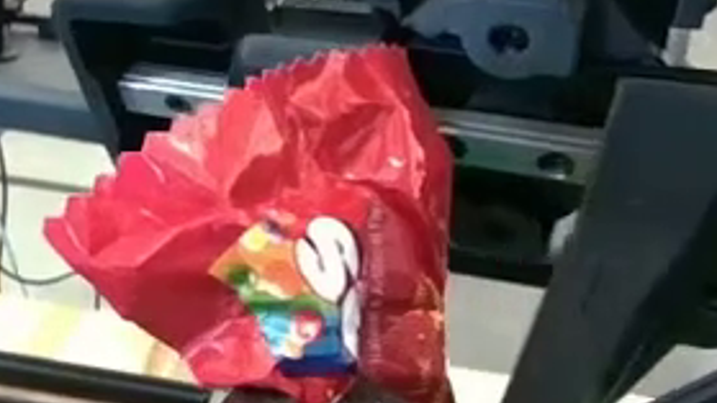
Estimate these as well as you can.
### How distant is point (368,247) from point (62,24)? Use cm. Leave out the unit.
9.7

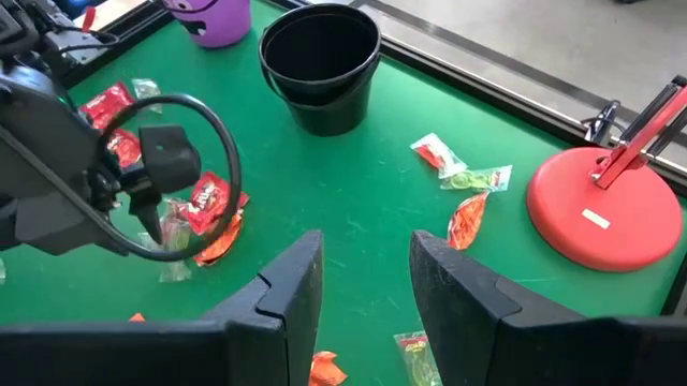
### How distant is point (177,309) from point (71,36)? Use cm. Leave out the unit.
53.5

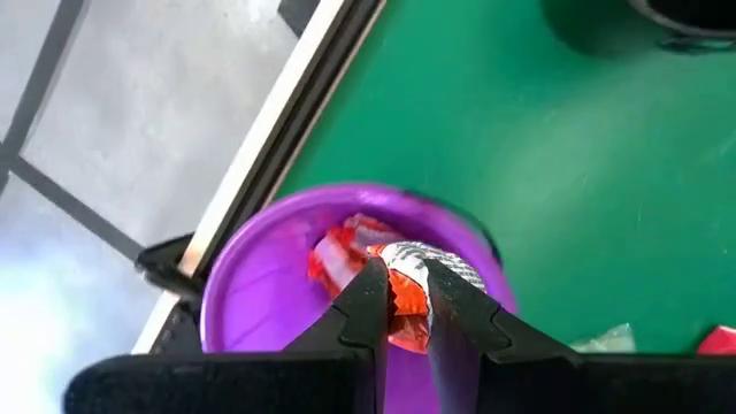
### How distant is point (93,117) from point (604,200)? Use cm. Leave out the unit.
151.1

